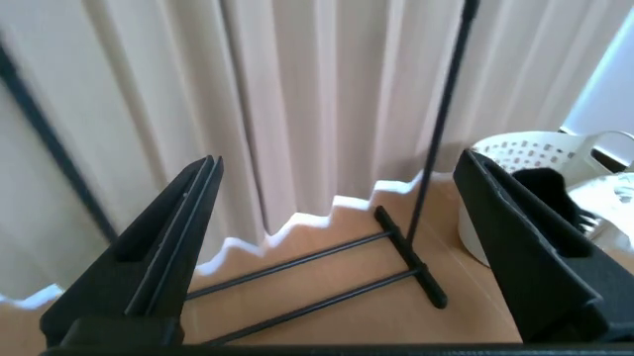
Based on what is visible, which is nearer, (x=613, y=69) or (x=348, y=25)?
(x=348, y=25)

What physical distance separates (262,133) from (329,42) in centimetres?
29.6

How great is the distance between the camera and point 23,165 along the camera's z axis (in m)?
0.725

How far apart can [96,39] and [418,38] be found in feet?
2.583

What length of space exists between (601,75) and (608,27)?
0.198m

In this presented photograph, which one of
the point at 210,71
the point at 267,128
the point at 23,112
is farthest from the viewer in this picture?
the point at 267,128

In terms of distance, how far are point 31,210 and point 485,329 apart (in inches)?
48.61

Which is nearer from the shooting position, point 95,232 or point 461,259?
point 95,232

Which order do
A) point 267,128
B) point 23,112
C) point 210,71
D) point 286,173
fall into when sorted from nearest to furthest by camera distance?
point 23,112 < point 210,71 < point 267,128 < point 286,173

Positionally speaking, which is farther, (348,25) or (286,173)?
(286,173)

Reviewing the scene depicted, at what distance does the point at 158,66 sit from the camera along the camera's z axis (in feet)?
2.283

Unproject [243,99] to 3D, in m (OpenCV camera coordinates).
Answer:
(-0.174, -0.193, 0.792)

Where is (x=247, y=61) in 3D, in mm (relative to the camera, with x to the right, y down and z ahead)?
(-153, -266, 737)

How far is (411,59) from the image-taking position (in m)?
0.956

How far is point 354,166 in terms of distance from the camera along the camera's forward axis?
114.4cm

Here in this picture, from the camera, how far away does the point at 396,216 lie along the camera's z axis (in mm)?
1228

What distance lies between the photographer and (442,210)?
48.98 inches

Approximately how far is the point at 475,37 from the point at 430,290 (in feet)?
2.564

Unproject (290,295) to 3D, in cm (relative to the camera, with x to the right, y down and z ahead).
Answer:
(-7.2, 36.2, 99.4)

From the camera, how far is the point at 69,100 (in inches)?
26.34

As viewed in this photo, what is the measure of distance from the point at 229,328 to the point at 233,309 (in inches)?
2.35

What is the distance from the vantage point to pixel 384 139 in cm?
109.9

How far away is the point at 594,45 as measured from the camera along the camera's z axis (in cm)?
120.0
